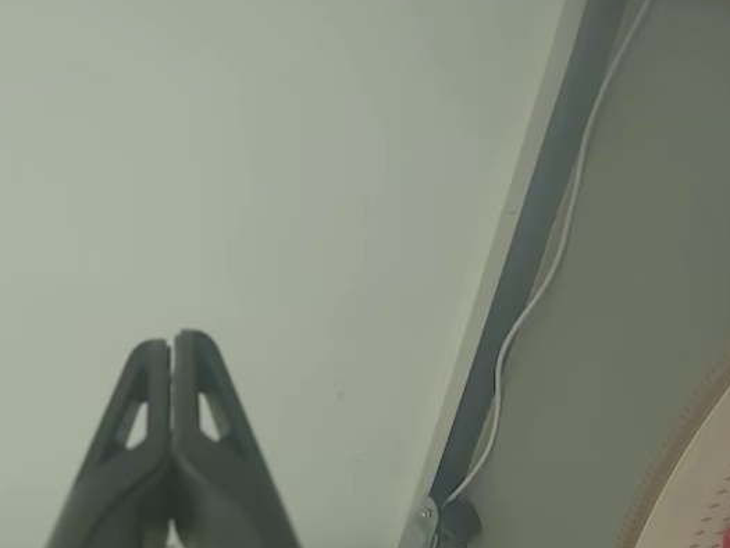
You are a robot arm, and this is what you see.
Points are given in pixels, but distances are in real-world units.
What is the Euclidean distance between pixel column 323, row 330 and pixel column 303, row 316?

3.3 centimeters

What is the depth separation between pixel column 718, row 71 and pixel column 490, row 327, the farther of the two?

23.8 centimeters

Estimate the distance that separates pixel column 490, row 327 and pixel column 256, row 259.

31.2 centimeters

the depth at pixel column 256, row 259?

76.9 centimeters

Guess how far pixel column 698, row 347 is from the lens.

68.7 centimeters

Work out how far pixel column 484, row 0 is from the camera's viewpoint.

74.1 centimeters

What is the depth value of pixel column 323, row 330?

84.4 centimeters

